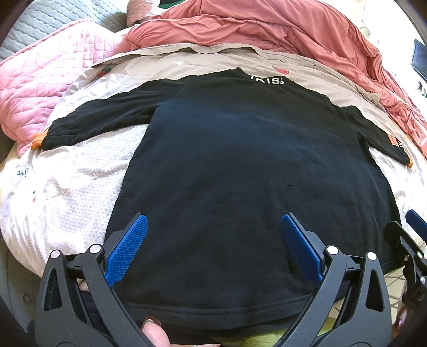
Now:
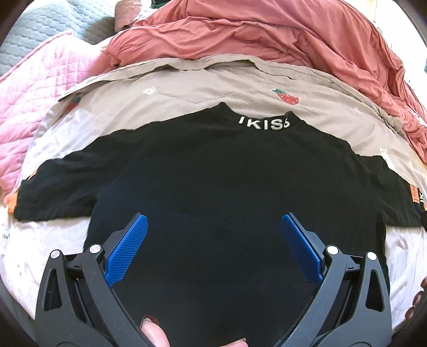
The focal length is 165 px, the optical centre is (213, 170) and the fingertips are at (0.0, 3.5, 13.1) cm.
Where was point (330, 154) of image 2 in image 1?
[314, 99]
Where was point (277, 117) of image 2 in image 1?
[275, 76]
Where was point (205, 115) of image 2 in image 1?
[227, 73]
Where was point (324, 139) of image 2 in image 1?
[309, 92]
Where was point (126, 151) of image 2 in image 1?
[173, 88]
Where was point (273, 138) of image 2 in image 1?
[273, 88]
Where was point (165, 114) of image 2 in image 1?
[197, 73]
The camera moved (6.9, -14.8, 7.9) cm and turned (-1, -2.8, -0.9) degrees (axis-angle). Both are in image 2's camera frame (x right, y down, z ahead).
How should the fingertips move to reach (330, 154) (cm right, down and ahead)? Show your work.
In image 1: (314, 99)
Lens distortion: too large to triangulate
Depth ~ 22.3 cm
Right of the camera ~ 19.5 cm
Down from the camera ~ -2.6 cm
Offset = (right, down, depth) - fingertips = (19.5, -2.6, 22.3) - (0.0, 3.5, 13.1) = (19.5, -6.1, 9.2) cm
Between the fingers? no
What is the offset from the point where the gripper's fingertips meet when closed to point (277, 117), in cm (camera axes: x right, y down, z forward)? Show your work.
In image 1: (275, 76)
Lens distortion: too large to triangulate
Depth ~ 26.0 cm
Right of the camera ~ 11.1 cm
Down from the camera ~ -9.3 cm
Offset = (right, down, depth) - fingertips = (11.1, -9.3, 26.0) - (0.0, 3.5, 13.1) = (11.1, -12.8, 12.9) cm
Between the fingers? no
